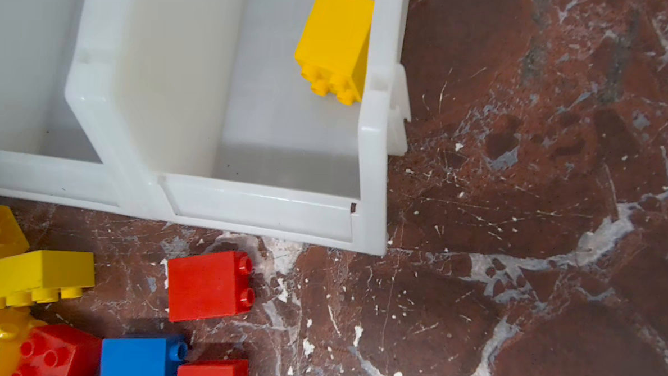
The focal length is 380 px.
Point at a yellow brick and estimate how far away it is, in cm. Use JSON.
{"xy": [334, 45], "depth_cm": 18.7}
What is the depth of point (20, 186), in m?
0.20
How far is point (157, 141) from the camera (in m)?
0.18
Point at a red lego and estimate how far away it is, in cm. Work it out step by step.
Position in the image: (210, 291)
Endpoints: (168, 290), (248, 281)
Size in pixels = √((248 − 168)² + (290 − 281)²) = 81 px
Real size ≈ 4.2 cm
Distance from the camera = focal length × real size / size in pixels = 380 × 4.2 / 81 = 19.7 cm
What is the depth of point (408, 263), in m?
0.20
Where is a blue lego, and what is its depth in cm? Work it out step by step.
Position in the image: (139, 361)
Endpoints: (100, 369), (176, 369)
Size in pixels = 176 − 100 = 76 px
Real size ≈ 4.2 cm
Distance from the camera = focal length × real size / size in pixels = 380 × 4.2 / 76 = 21.0 cm
